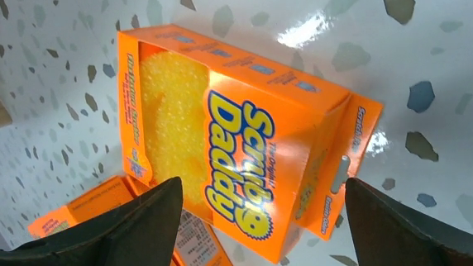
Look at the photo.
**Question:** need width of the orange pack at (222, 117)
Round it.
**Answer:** 14 centimetres.

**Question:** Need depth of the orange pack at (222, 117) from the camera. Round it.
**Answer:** 17 centimetres.

